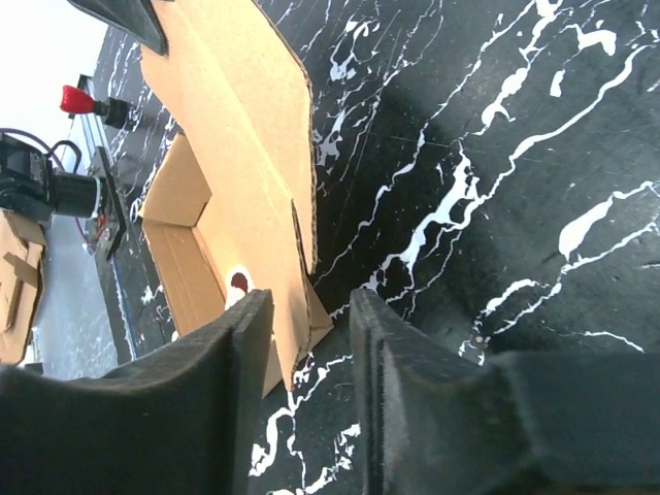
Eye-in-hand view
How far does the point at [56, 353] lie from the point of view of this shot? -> 73.9 centimetres
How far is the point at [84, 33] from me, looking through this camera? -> 69.2 centimetres
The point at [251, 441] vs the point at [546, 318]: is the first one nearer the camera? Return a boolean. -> True
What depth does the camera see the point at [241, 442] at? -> 9.7 centimetres
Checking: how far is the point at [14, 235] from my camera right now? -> 83.2 centimetres
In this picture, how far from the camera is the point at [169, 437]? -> 5.7 centimetres
